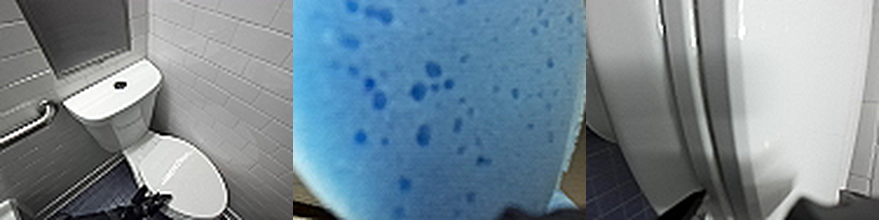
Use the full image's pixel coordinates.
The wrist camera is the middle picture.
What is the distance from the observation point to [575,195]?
0.831 ft

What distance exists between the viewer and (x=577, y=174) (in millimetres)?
243

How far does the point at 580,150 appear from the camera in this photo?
0.765 feet

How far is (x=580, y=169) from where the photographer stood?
9.45 inches

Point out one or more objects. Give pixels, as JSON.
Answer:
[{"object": "sponge", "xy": [425, 106]}]
